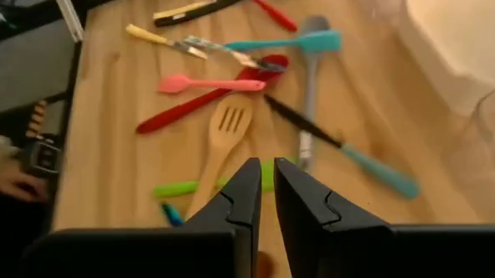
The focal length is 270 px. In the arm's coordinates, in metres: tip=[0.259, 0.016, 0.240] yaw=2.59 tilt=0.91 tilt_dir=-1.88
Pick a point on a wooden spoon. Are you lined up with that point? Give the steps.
Wooden spoon: at (233, 114)
Where the gripper would land, going straight down: (318, 241)
Gap right in the picture ≈ -0.106 m
Gap up in the picture ≈ 0.185 m
Picture right, in the arm's axes = (cos(yaw), sin(yaw)) = (cos(2.59), sin(2.59)) = (-0.852, 0.524)
Picture up, in the arm's axes = (-sin(yaw), cos(yaw)) = (-0.524, -0.852)
Move = gap right · picture right + gap up · picture up = -0.106 · (-0.852, 0.524) + 0.185 · (-0.524, -0.852) = (-0.007, -0.213) m
Goal = tip + move = (0.259, 0.016) + (-0.007, -0.213) = (0.252, -0.197) m
Length of the move = √((-0.007)² + (-0.213)²) = 0.213 m
Lined up (within 0.02 m)? 0.213 ≥ 0.02, so no
